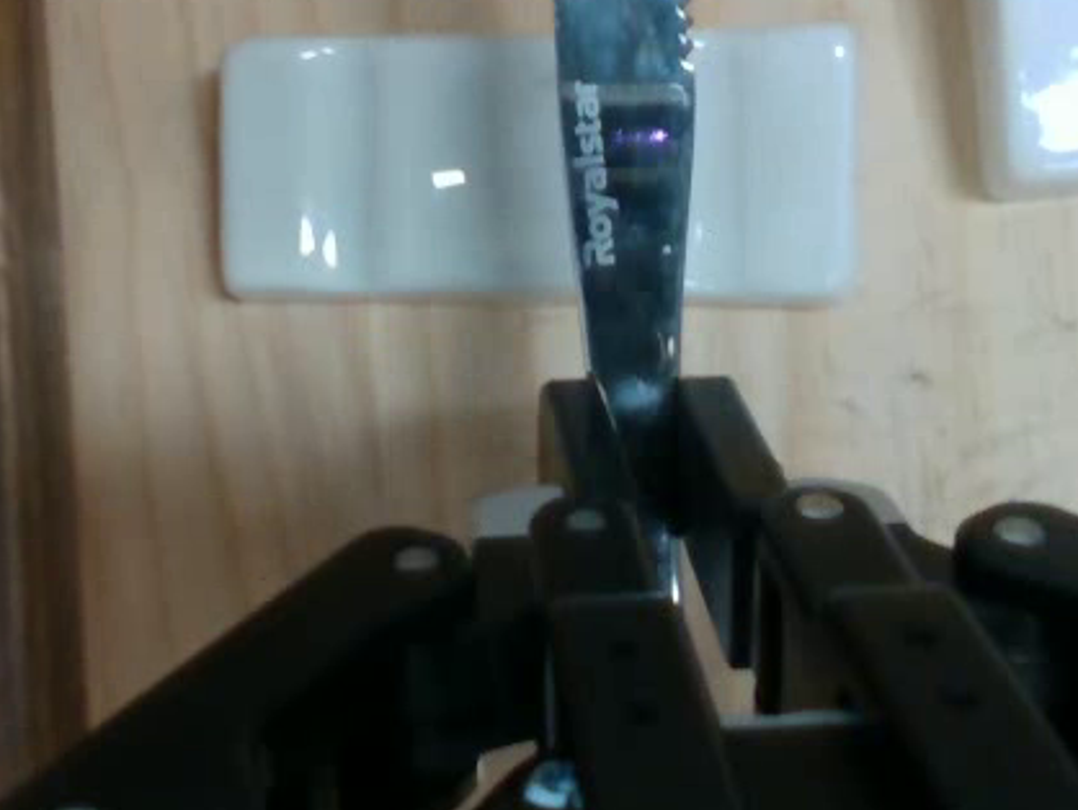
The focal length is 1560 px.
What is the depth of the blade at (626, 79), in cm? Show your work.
Real span ≈ 1.5 cm
Endpoints: (561, 83), (693, 76)
Span in pixels = sqrt((693 - 561)^2 + (83 - 76)^2) = 132 px
Distance from the camera = focal length * real span / span in pixels = 1560 * 1.5 / 132 = 17.7 cm
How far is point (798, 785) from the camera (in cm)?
11.0
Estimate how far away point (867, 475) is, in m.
0.253
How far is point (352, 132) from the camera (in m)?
0.256
